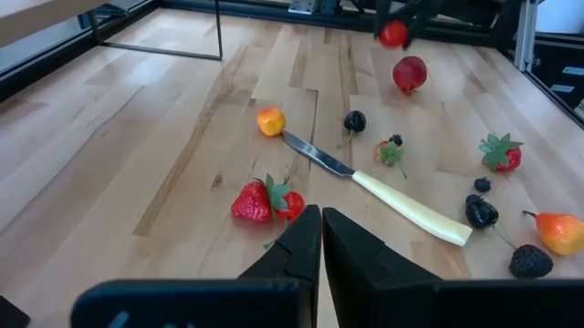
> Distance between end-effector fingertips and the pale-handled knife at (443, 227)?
175 mm.
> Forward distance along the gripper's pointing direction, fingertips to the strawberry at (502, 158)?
197 mm.
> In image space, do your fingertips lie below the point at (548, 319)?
No.
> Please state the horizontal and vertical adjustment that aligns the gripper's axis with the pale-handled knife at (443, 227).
Right 111 mm, down 73 mm.
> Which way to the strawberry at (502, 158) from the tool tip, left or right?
Right.
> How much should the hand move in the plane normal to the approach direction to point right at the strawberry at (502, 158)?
Right 208 mm, down 42 mm.
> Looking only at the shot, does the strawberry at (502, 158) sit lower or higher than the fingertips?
Higher.
